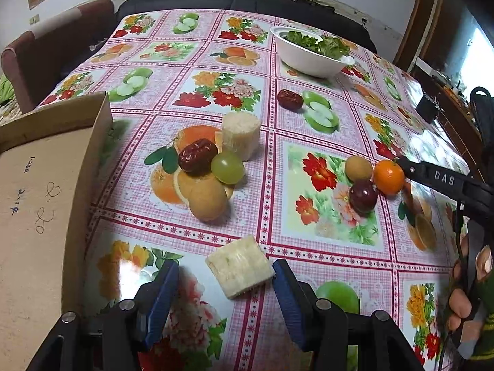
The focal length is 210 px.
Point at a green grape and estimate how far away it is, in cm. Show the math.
Location: (226, 166)
Endpoints: (216, 155), (239, 181)
Apparent size = √((239 − 216)² + (181 − 155)²) = 35 px
Real size ≈ 2.5 cm
Distance from the camera = focal length × real size / apparent size = 210 × 2.5 / 35 = 15.0 cm
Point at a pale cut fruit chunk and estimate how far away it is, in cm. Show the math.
Location: (239, 266)
Endpoints: (217, 280), (262, 252)
Apparent size = √((262 − 217)² + (280 − 252)²) = 53 px
Real size ≈ 2.8 cm
Distance from the camera = focal length × real size / apparent size = 210 × 2.8 / 53 = 11.1 cm
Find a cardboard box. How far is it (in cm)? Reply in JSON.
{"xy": [50, 157], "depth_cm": 15.3}
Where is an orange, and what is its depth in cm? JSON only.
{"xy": [389, 176], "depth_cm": 15.2}
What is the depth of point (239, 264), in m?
0.10
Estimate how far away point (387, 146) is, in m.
0.21
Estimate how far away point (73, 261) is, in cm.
9.2
